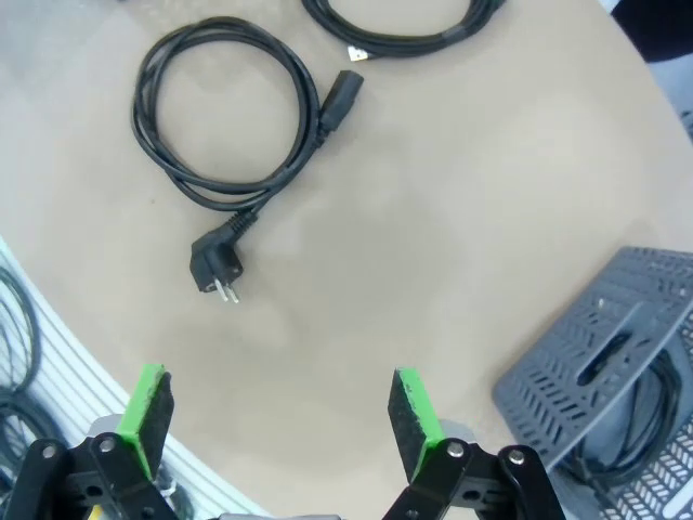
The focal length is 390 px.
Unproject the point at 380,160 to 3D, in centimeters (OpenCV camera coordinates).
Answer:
(2.6, -8.3, 29.1)

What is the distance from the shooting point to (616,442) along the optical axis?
1.090ft

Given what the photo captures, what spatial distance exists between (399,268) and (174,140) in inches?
8.10

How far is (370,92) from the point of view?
28.2 cm

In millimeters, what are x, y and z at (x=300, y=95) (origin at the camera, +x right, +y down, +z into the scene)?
(-33, -126, 265)

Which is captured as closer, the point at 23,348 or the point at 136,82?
the point at 136,82

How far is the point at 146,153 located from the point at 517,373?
35.2cm

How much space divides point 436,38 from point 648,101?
0.23 meters

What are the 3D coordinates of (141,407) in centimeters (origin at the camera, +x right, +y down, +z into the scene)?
(-5.9, 3.9, 9.7)

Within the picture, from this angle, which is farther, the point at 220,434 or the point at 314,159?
the point at 220,434

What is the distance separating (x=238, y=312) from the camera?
0.31m

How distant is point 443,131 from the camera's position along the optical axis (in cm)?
28.8

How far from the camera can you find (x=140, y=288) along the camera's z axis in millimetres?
302

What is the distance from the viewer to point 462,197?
0.974 feet

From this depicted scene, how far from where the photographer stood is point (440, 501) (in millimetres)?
74

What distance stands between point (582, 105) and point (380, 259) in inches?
9.03

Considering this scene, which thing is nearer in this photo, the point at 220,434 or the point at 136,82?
the point at 136,82

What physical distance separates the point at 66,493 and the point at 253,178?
25.5 cm

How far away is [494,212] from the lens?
0.30 meters

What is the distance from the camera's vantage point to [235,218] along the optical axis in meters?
0.28

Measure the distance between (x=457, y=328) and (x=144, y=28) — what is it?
0.37 m
